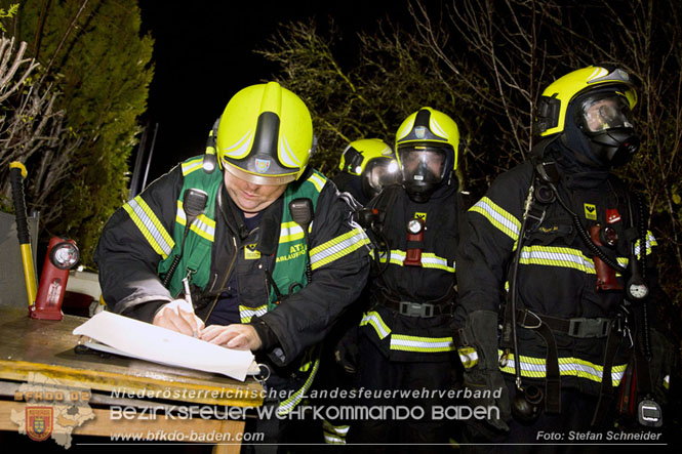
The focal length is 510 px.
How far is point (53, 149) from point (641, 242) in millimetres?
6889

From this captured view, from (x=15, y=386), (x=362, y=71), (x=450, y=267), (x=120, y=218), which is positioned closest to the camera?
(x=15, y=386)

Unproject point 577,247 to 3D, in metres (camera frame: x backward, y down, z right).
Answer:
(-2.95, 0.12, 1.38)

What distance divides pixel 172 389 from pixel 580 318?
2232mm

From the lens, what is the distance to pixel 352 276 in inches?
111

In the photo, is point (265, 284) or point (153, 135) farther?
point (153, 135)

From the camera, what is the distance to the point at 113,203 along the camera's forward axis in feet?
27.5

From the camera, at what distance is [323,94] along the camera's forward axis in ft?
45.8

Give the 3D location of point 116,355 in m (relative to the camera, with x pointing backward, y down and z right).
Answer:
(-1.87, 0.47, -0.83)

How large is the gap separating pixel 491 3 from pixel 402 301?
4876 mm

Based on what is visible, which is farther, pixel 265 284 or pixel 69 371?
pixel 265 284

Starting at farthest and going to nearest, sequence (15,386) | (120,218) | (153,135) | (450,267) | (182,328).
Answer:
(153,135), (450,267), (120,218), (182,328), (15,386)

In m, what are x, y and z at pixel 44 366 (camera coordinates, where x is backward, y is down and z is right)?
(-1.56, 0.43, -0.91)

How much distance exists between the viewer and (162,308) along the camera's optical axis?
7.25ft

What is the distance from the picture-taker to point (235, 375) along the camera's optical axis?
1829 mm

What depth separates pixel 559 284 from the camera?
2.85 m

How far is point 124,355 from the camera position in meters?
1.84

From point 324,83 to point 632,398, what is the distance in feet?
41.6

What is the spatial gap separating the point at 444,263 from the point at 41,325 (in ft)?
10.0

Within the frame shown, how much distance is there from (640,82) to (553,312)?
4.29m

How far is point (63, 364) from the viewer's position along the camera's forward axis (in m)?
1.62

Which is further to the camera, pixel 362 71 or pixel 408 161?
pixel 362 71

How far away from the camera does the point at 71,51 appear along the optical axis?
695cm
